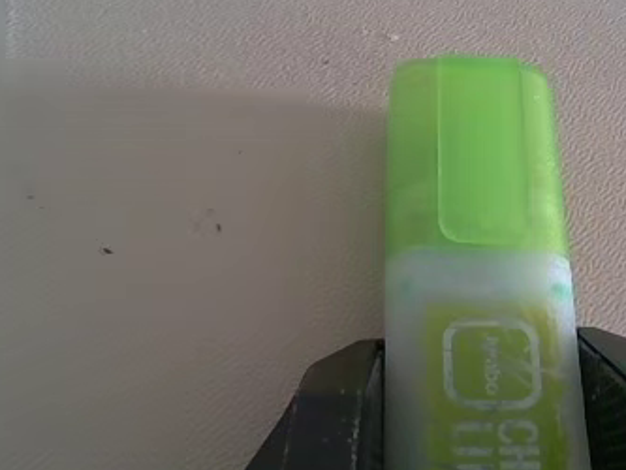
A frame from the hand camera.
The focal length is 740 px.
Any idea how far the point at column 604, row 108 is from the stubby lime-green highlighter located at column 480, row 279 in cm? -> 5.6
Let me check the distance from the point at column 187, row 318 to the point at column 391, row 333. [cm] -> 3.6
What depth does the camera see the stubby lime-green highlighter located at column 480, row 279 at in cm? -> 8.6
I'd like the distance from the camera to the point at column 508, row 331. [cm] -> 8.2
Is the point at column 606, row 230 located more distant from the camera compared to the point at column 391, row 333? -> yes
Which is nearer to the camera, would you say: the point at column 604, row 108 or the point at column 425, row 369? -> point at column 425, row 369
So is the point at column 390, row 407 further from the camera than 14 cm, would you say? -> no
